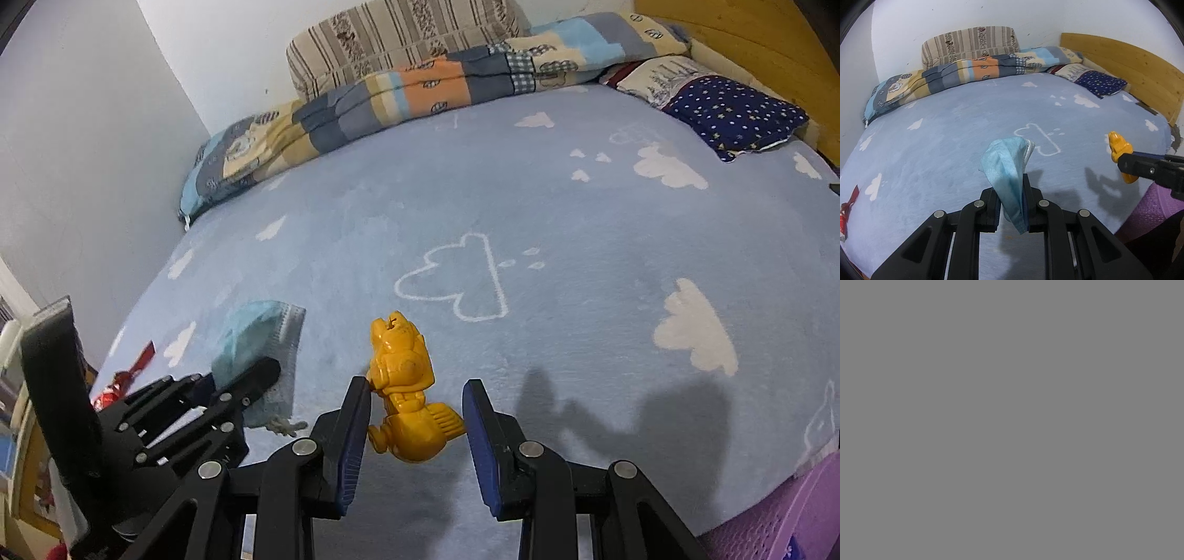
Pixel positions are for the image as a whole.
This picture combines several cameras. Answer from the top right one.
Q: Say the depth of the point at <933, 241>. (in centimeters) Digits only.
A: 4.3
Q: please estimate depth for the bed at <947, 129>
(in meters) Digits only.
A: 0.371
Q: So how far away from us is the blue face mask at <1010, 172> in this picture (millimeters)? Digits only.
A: 97
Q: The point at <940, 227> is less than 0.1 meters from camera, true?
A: Yes.
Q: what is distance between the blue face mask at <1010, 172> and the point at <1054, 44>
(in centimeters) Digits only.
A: 153.7
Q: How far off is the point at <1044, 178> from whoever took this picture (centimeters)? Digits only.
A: 24.1
